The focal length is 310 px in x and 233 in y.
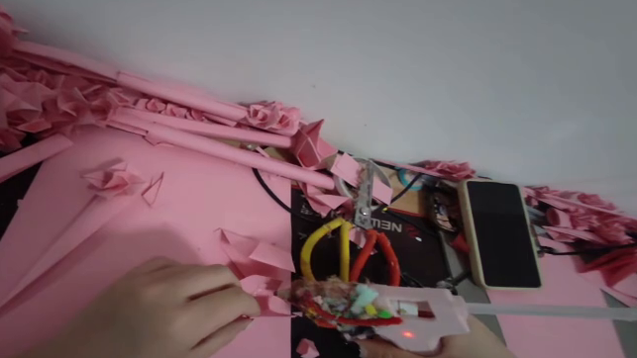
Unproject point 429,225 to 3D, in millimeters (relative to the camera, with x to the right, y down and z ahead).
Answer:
(128, 77, 428)

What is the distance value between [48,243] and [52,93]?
0.14 metres

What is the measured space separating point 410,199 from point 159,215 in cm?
33.1

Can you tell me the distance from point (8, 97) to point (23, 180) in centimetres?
7.6

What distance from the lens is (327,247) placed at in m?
0.32

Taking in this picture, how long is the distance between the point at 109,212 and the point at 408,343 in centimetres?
23.2

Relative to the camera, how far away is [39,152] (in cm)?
18.7

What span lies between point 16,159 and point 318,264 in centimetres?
28.4

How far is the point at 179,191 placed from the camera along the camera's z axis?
0.25 m

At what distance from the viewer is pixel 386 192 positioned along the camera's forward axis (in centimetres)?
39.6

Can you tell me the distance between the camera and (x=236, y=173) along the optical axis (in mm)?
303

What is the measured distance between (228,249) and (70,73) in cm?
22.0

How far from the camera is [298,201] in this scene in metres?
0.33

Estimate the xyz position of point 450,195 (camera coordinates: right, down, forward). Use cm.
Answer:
(16.1, 3.0, 46.1)

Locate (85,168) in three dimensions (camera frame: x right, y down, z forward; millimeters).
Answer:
(-183, -12, 211)

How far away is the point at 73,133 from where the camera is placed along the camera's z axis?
0.698 feet

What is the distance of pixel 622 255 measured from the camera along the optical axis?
0.60 m

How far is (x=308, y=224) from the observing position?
0.31 metres
